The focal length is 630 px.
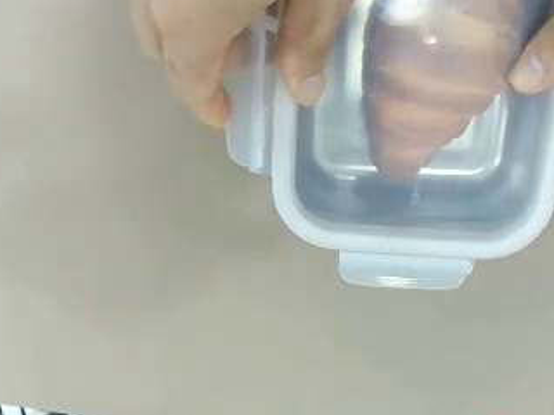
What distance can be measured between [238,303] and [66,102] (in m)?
0.159

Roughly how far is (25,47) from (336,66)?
6.85 inches

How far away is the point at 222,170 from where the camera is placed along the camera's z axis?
351mm

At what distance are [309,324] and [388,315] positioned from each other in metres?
0.050

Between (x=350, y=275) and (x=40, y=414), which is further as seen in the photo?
(x=40, y=414)

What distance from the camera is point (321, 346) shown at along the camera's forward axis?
39.2 cm

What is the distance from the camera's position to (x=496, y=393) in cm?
39.8

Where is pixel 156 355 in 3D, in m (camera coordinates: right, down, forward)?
(-0.080, 0.097, 0.403)

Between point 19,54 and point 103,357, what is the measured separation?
207 mm

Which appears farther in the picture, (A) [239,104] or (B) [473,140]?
(B) [473,140]

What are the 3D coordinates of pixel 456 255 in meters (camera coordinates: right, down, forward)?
(0.088, 0.022, 0.299)

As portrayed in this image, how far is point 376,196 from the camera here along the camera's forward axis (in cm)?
32.9

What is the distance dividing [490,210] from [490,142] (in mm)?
39

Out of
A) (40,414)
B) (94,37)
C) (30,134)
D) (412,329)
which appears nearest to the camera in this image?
(94,37)

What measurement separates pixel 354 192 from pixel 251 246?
0.074m

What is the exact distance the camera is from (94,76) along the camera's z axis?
33.5 cm

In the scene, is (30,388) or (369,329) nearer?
(369,329)

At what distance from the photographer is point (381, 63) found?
28.8 centimetres

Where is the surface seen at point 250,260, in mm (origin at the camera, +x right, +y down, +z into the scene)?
(-16, 31, 371)

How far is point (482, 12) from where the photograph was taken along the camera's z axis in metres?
0.261

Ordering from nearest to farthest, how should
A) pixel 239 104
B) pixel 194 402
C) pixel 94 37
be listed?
pixel 239 104
pixel 94 37
pixel 194 402

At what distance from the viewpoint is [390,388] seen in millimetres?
401

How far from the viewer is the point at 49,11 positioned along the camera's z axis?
1.055 feet
